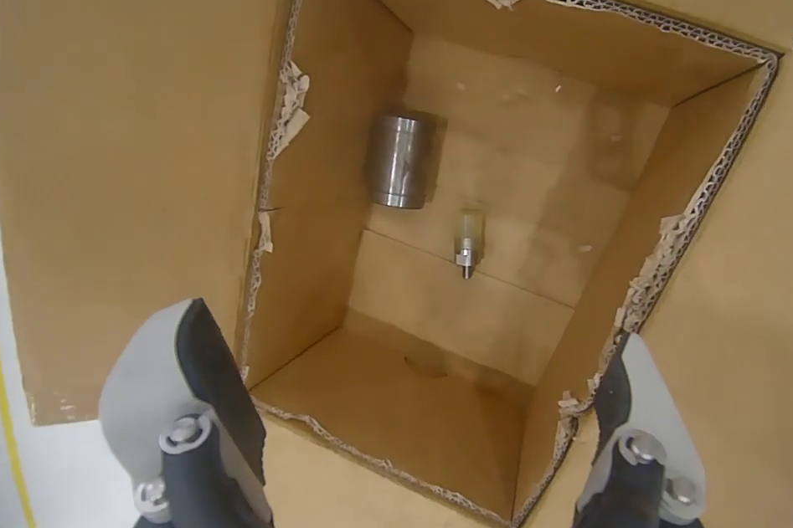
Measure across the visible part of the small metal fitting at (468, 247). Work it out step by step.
Physical span: about 6.2 cm
Endpoints: (467, 279), (471, 209)
Apparent span = sqrt((471 - 467)^2 + (279 - 209)^2) = 70 px
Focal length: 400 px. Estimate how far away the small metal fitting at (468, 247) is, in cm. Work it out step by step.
Distance = focal length * physical span / apparent span = 400 * 6.2 / 70 = 35.4 cm
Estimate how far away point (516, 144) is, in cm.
33.5
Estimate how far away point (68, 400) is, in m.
0.23
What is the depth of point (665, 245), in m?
0.19
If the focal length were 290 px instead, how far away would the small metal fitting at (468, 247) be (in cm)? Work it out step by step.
Distance = focal length * physical span / apparent span = 290 * 6.2 / 70 = 25.7 cm
